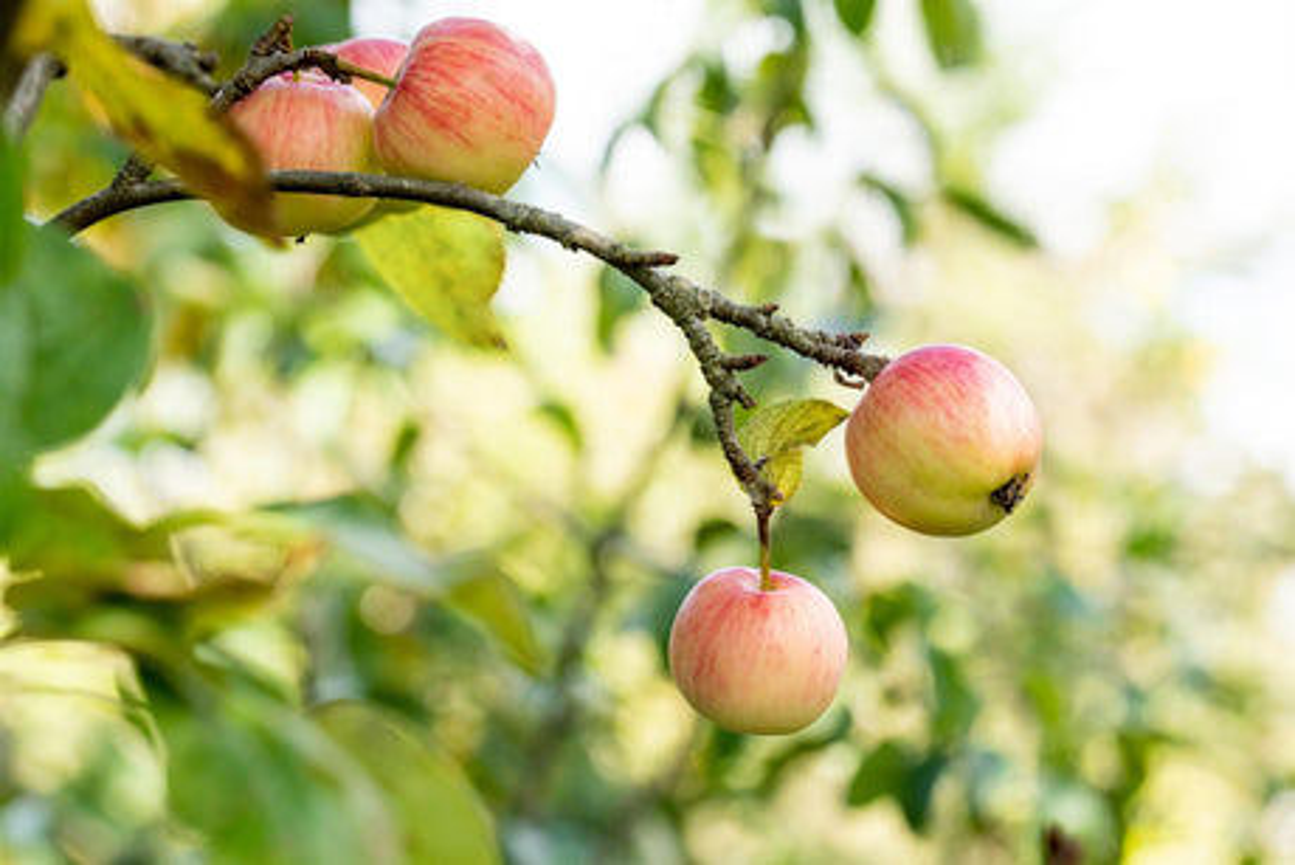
Q1. Can the hand, opened 15 cm, get around the ripe apple at x=944, y=440?
A) No
B) Yes
A1. B) Yes

Q2. How far away from the viewer does the ripe apple at x=944, y=440 sit?
A) 61.6 cm
B) 103.5 cm
C) 21.8 cm
D) 36.6 cm
A2. A) 61.6 cm

